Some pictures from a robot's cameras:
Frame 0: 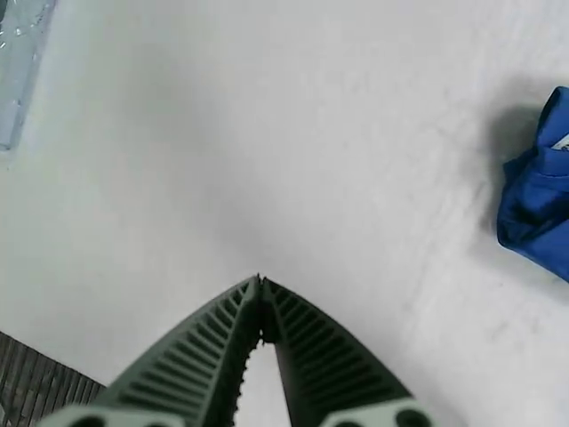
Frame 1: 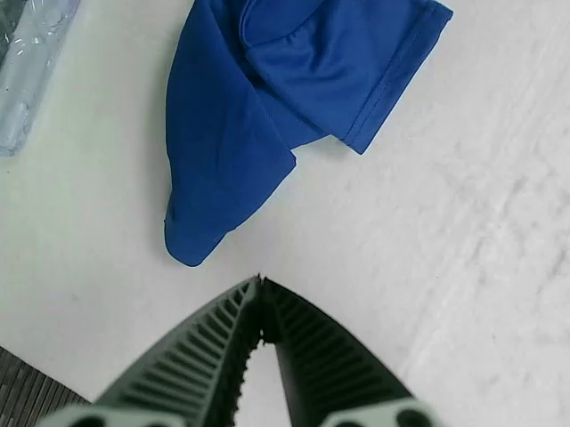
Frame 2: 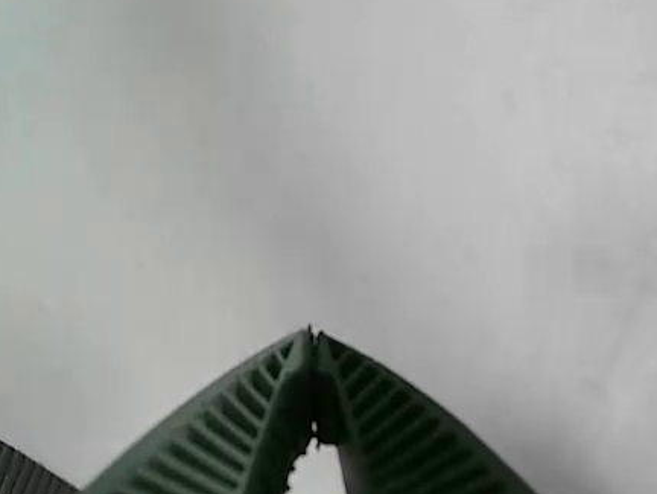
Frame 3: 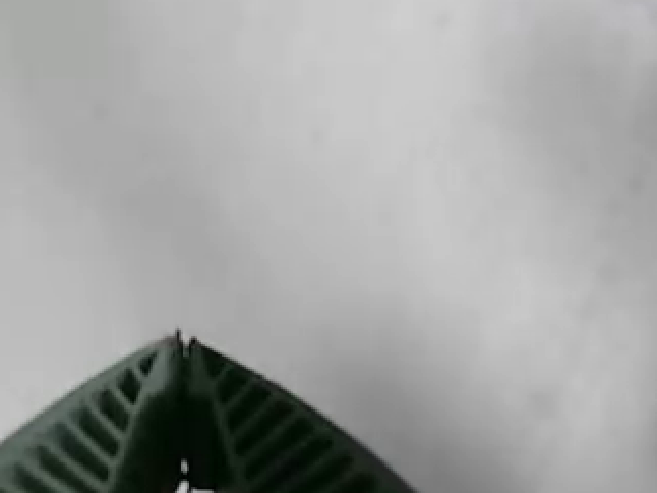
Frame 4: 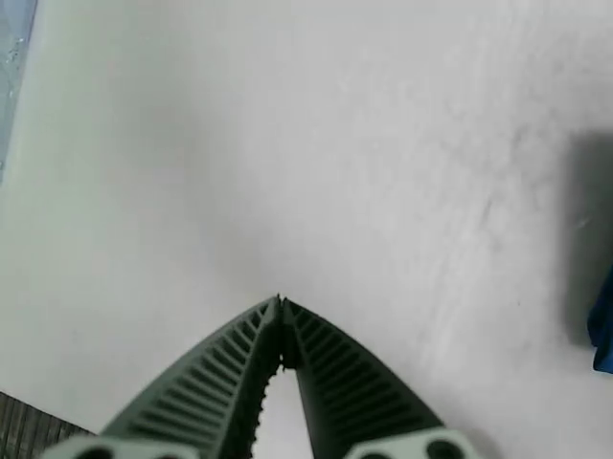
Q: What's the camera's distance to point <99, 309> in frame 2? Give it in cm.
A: 33.4 cm
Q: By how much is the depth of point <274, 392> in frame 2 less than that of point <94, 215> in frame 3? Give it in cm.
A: 18.9 cm
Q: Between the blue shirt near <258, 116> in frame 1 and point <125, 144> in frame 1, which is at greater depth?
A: point <125, 144> in frame 1
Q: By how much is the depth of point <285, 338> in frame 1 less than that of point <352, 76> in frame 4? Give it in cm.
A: 18.0 cm
